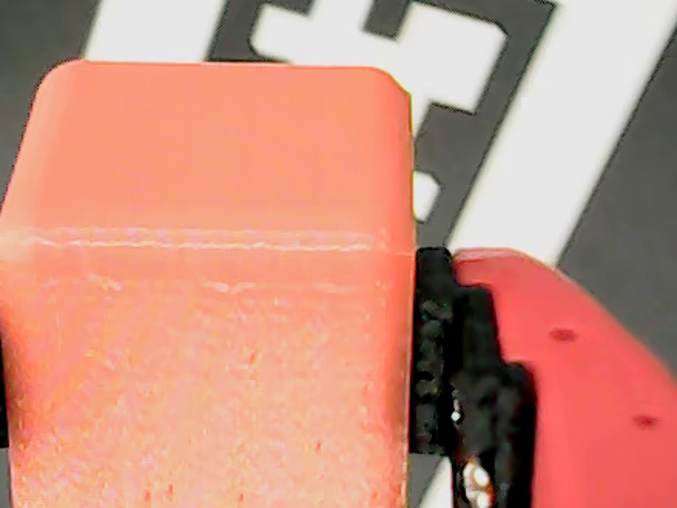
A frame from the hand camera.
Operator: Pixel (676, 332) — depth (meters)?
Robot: 0.125
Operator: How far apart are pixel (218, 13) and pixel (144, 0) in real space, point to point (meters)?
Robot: 0.008
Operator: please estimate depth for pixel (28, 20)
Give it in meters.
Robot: 0.115
